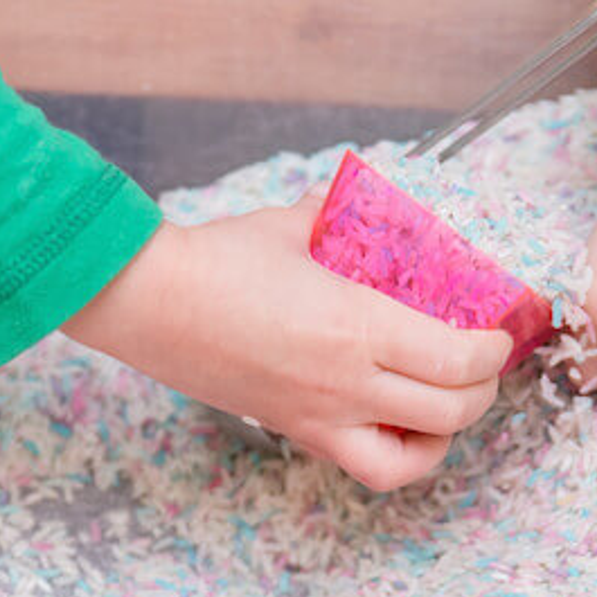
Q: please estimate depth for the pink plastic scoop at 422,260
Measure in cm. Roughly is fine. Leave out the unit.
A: 72
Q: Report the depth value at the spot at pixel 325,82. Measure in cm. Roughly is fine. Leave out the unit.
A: 87
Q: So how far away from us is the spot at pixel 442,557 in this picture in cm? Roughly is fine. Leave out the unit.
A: 78
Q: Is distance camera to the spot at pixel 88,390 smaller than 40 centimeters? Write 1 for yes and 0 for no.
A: 0
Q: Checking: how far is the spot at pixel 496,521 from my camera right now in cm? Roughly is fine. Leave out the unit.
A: 78
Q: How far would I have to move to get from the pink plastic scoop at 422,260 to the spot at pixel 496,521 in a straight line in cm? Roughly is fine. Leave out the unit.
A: 10
